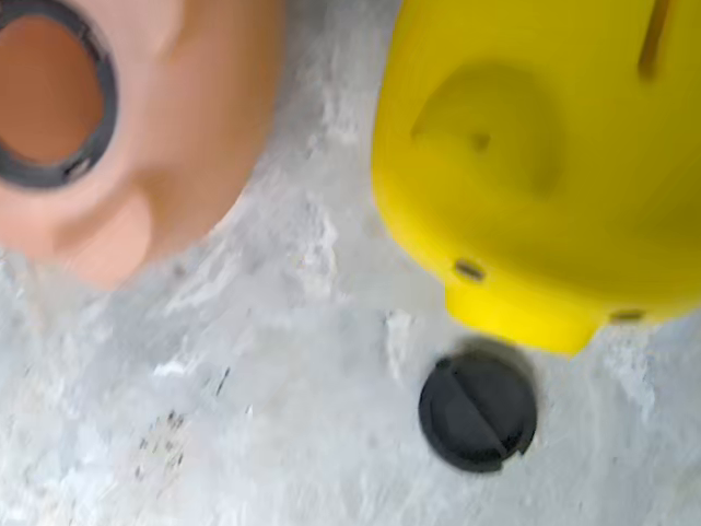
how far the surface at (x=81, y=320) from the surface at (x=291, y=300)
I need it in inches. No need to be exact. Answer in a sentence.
It comes to 3 inches.
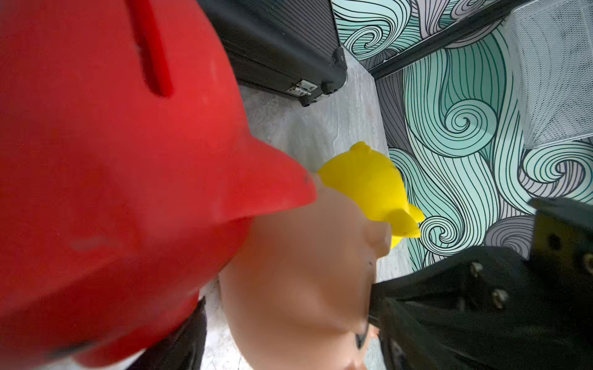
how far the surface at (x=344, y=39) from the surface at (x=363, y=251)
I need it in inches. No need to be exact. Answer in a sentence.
It comes to 22 inches.
